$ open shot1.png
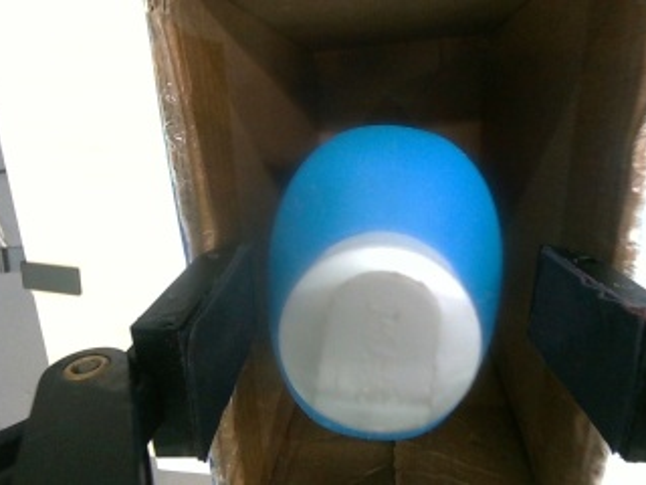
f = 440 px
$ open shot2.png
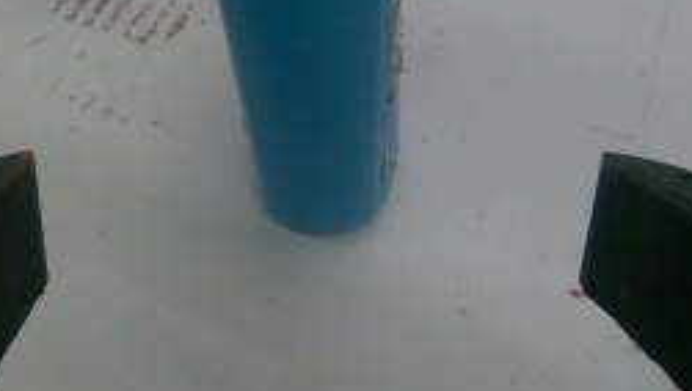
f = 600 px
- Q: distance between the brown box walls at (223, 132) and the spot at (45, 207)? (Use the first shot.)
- 10.3 in
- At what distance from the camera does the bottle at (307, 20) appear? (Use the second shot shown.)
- 6.5 in
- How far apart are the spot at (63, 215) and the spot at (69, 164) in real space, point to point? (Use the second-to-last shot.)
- 1.5 in
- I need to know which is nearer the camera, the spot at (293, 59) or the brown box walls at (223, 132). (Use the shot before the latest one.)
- the brown box walls at (223, 132)
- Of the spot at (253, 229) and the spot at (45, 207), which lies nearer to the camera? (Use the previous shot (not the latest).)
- the spot at (253, 229)
